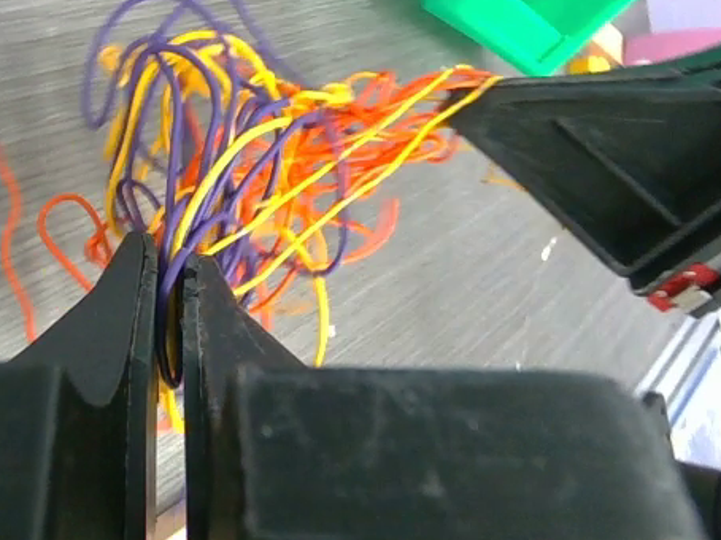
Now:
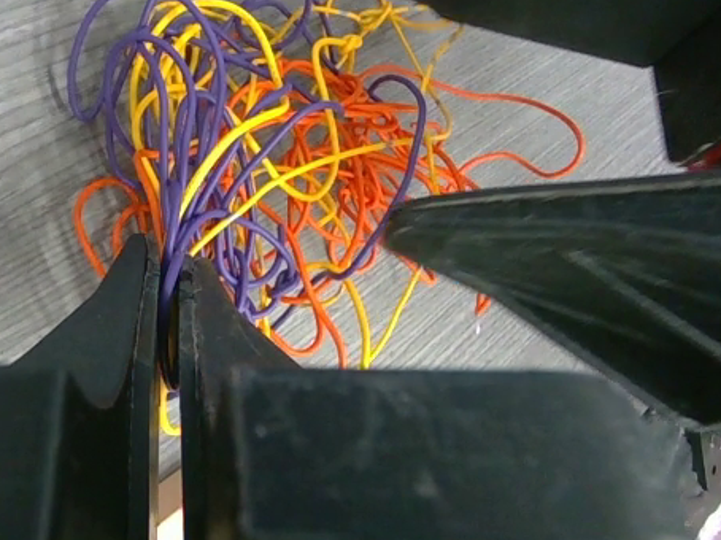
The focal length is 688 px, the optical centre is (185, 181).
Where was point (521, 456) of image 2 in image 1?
on the gripper
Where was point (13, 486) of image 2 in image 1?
on the gripper
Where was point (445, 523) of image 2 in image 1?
on the gripper
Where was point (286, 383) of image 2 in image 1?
on the gripper
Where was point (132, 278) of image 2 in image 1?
on the gripper
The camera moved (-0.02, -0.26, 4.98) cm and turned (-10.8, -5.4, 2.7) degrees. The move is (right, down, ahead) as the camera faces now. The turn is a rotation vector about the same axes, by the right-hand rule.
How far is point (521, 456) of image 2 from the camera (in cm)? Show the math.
In image 1: it moves with the camera, so can't triangulate
Estimated depth: about 3.2 cm
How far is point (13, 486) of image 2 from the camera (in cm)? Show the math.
In image 1: it moves with the camera, so can't triangulate
Estimated depth: about 3.6 cm
